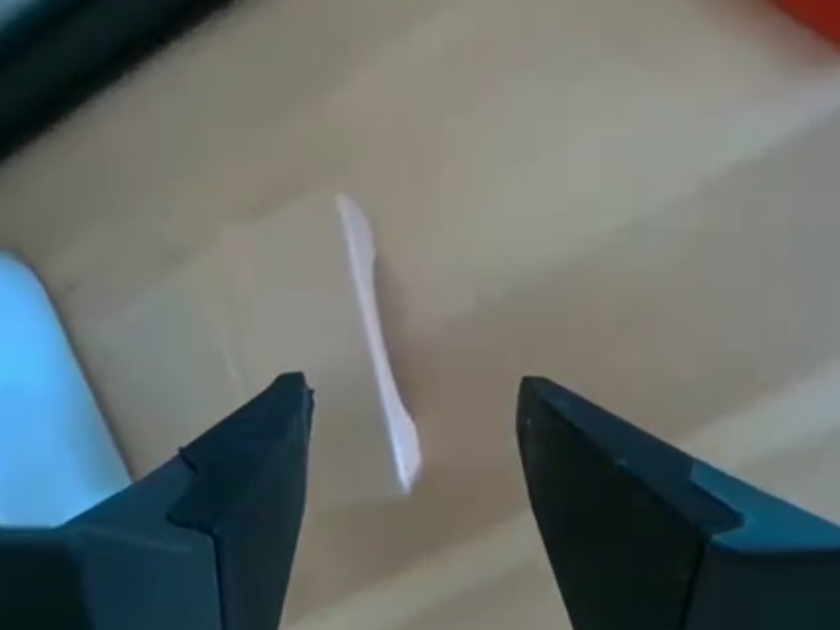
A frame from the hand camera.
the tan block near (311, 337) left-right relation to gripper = left
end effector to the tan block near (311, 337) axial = 2.7 cm
